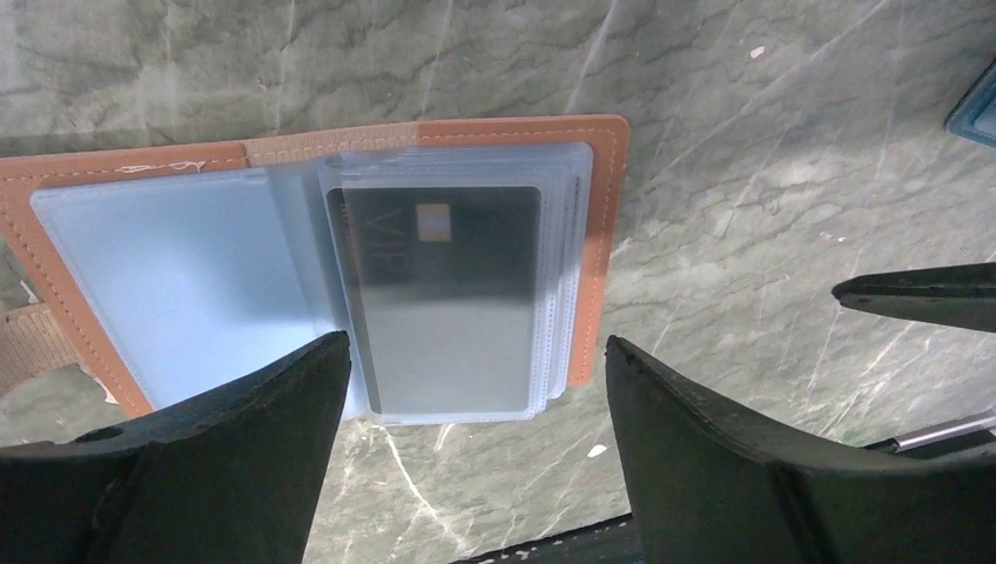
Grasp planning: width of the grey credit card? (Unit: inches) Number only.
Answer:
2.1
